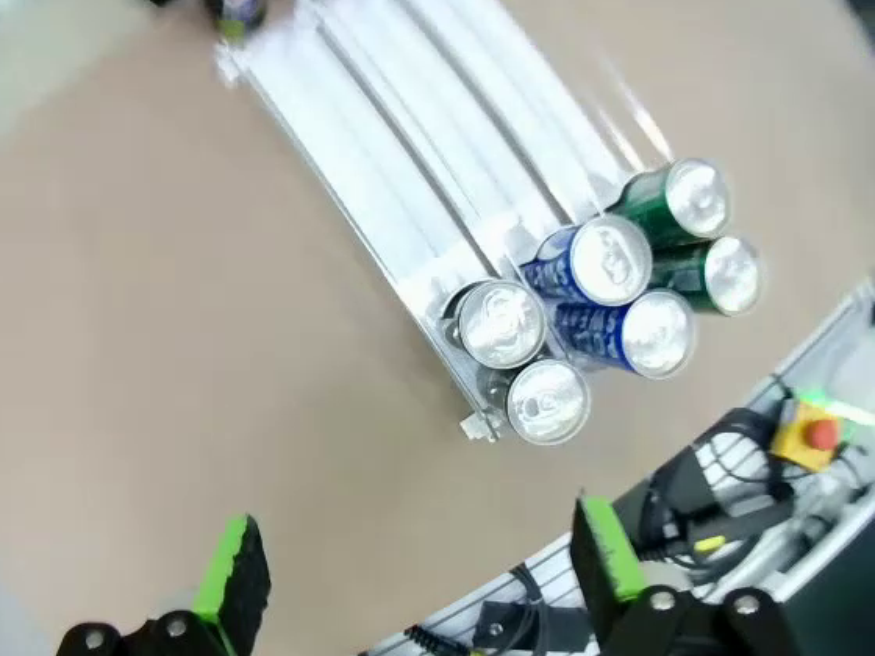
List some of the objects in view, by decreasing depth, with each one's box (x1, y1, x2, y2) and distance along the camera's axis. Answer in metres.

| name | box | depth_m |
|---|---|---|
| red emergency stop button | [803, 419, 839, 451] | 0.501 |
| blue soda can | [553, 289, 697, 378] | 0.304 |
| blue soda can | [522, 214, 653, 306] | 0.301 |
| green soda can | [650, 236, 762, 316] | 0.301 |
| green soda can | [608, 159, 731, 250] | 0.299 |

